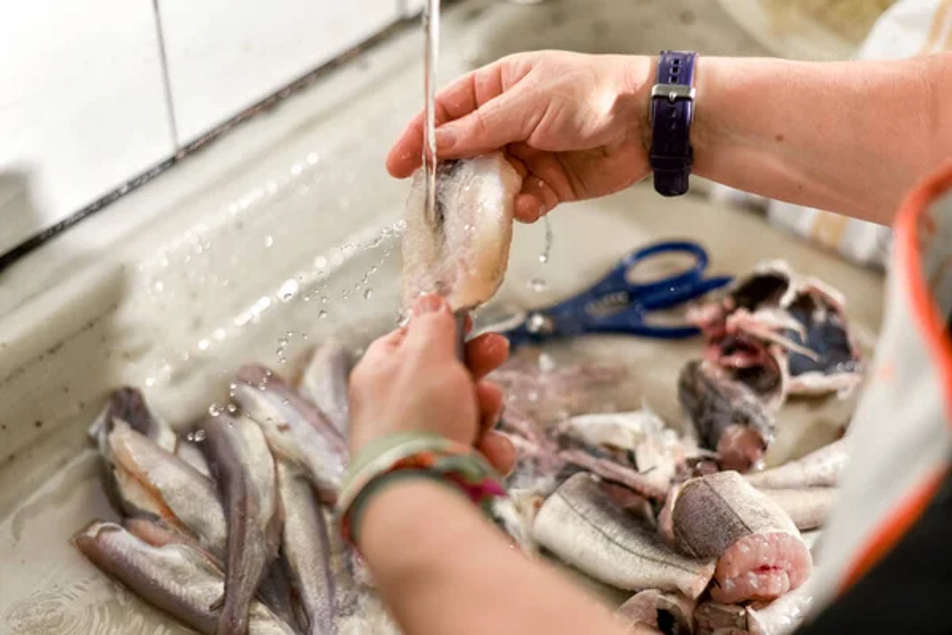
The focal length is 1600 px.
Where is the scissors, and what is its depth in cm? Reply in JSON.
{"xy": [621, 300], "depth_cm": 111.3}
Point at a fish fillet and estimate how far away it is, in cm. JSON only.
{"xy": [613, 542], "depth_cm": 89.7}
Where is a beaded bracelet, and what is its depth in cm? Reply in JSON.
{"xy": [414, 464], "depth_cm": 66.5}
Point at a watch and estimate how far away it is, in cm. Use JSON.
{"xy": [671, 123], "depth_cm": 86.1}
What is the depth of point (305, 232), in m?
1.08
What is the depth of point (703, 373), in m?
1.02
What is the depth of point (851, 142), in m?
0.84
